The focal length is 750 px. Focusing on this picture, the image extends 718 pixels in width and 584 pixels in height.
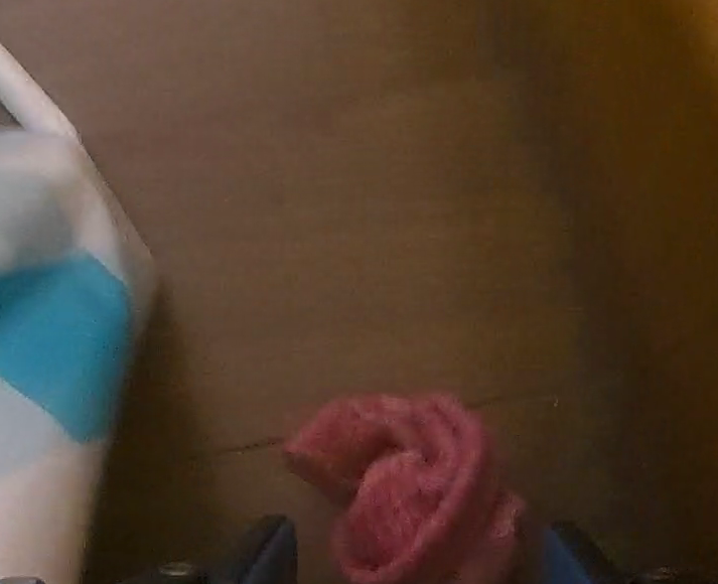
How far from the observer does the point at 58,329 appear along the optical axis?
0.162m

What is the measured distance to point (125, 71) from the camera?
26.1 cm

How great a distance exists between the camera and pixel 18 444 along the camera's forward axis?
5.56 inches

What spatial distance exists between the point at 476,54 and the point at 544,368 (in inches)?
4.57

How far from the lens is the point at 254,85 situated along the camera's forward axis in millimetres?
258

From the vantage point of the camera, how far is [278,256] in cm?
23.5

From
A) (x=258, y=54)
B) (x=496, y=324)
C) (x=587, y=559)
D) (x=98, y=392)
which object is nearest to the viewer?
(x=587, y=559)

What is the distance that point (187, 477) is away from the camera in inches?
8.38

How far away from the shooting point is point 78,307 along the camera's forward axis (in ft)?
0.555

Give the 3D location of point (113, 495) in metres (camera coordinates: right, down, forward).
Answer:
(-0.075, 0.060, 0.211)

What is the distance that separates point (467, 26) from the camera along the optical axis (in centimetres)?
26.3

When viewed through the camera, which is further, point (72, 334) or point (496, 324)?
point (496, 324)

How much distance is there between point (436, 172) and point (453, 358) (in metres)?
0.063

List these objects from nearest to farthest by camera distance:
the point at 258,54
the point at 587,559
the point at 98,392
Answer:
the point at 587,559 < the point at 98,392 < the point at 258,54

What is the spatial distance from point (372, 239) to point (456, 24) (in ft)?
0.302

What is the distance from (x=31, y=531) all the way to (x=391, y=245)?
140 mm

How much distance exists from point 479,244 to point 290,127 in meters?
0.076

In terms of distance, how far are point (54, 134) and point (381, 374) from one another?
0.424ft

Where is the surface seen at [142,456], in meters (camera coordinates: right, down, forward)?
(-0.066, 0.048, 0.215)

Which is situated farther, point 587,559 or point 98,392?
point 98,392

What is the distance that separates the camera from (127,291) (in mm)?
192

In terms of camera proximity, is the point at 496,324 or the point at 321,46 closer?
the point at 496,324

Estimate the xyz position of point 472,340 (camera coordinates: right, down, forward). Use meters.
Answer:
(0.034, 0.014, 0.223)
